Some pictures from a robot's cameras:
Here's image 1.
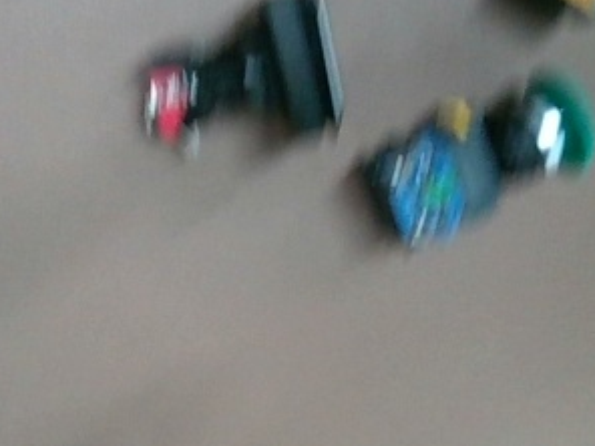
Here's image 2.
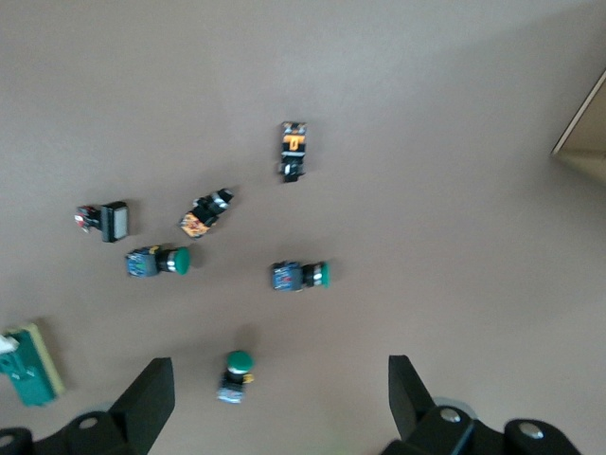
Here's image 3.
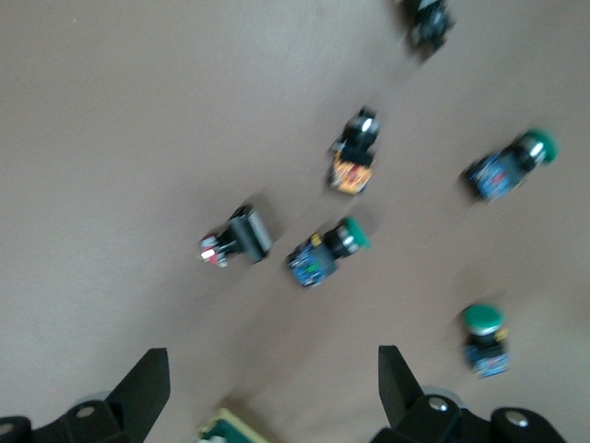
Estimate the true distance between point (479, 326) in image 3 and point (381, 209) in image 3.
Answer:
16.8cm
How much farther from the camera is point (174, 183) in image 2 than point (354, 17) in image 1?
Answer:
20.8cm
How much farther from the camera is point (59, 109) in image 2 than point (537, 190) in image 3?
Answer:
8.2cm
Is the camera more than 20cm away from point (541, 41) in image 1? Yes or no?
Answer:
yes
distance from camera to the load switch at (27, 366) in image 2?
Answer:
52.0cm
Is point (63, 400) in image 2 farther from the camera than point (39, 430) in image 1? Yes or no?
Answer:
yes
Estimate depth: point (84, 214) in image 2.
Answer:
48.4cm
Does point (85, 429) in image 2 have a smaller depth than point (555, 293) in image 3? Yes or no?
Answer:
yes
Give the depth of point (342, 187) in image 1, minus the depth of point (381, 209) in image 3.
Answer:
-6.9cm
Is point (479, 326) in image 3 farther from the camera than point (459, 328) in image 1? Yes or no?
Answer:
yes
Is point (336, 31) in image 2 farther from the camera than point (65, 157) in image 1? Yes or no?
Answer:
yes
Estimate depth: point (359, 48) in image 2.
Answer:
45.7cm
